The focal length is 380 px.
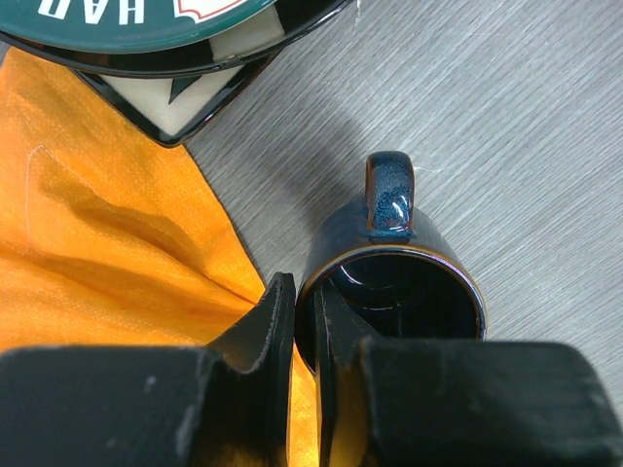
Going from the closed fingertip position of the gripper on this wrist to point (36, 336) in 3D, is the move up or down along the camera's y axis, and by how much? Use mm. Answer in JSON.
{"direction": "down", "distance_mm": 29}

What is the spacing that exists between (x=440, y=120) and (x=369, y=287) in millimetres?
87

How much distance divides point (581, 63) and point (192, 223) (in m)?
0.196

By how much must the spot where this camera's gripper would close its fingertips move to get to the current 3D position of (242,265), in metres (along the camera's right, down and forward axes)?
(-0.033, -0.003, 0.051)

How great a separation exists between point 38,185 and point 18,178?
18 millimetres

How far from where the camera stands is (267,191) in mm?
191

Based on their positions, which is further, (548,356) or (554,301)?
(554,301)

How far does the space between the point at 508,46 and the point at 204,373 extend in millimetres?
189

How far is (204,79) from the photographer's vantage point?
0.153m

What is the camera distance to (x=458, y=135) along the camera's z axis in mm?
181

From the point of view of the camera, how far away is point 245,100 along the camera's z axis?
173mm

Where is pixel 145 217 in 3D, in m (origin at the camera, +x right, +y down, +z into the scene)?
(-0.082, -0.009, 0.186)

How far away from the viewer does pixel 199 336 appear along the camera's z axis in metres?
0.179

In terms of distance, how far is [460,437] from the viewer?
0.030 m

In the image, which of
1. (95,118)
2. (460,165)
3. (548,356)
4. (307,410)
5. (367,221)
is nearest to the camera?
(548,356)

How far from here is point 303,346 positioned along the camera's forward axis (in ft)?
0.436

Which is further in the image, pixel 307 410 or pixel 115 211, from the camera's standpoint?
pixel 307 410

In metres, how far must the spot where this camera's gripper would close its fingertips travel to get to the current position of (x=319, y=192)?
0.058

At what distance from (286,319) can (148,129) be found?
111mm

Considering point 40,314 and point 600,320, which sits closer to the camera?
point 40,314

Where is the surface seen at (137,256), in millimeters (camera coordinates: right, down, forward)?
(-82, 10, 178)

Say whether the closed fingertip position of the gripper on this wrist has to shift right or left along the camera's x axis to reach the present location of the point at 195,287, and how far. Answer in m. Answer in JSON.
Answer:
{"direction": "left", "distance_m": 0.055}

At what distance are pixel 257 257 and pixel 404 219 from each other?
0.103 metres

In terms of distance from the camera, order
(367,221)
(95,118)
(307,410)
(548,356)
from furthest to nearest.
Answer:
(307,410)
(95,118)
(367,221)
(548,356)

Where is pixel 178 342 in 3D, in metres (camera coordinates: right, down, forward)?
(-0.062, 0.049, 0.175)

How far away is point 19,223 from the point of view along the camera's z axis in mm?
186

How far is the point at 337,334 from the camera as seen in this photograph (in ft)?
0.283
